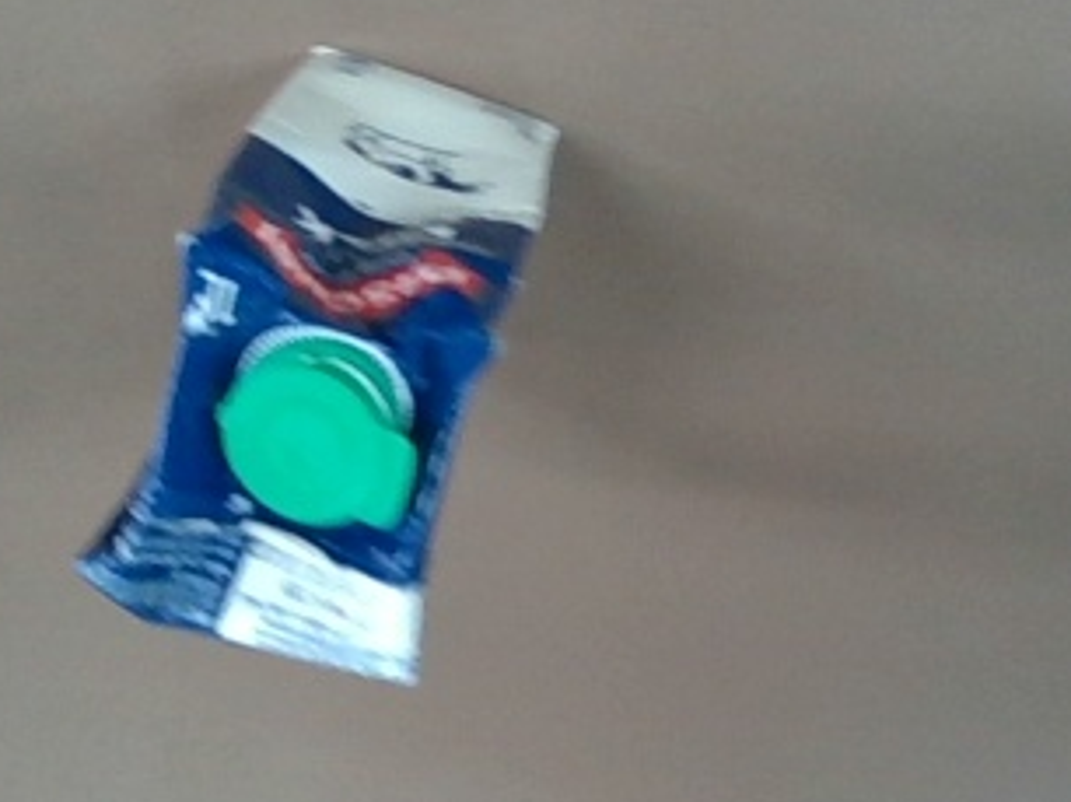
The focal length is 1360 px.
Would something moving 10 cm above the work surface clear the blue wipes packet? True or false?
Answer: False.
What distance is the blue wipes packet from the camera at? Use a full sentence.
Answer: The camera is separated from the blue wipes packet by 27.8 cm.
